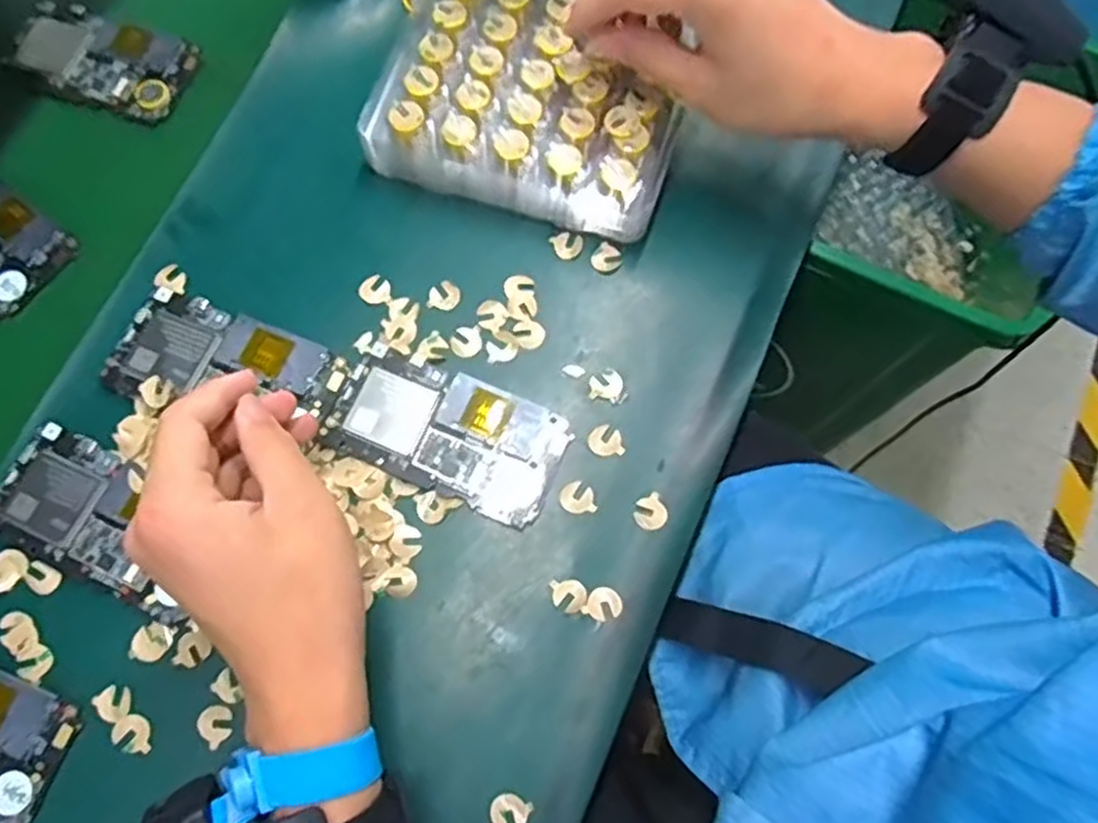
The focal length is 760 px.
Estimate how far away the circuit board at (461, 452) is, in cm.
41.6
